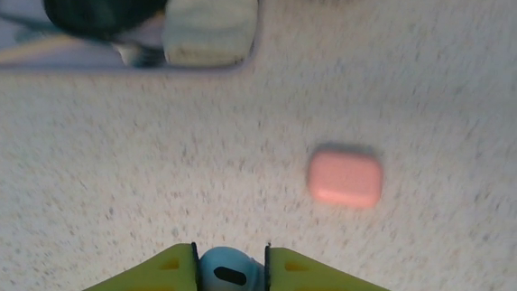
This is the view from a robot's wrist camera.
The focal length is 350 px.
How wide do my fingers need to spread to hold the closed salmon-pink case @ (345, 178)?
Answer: 0.058 m.
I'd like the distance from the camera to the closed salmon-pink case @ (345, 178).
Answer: 0.286 m.
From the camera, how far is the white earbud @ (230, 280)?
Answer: 0.078 m.
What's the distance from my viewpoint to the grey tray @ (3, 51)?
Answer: 0.384 m.
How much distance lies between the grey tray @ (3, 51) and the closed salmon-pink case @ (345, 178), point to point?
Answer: 0.378 m.
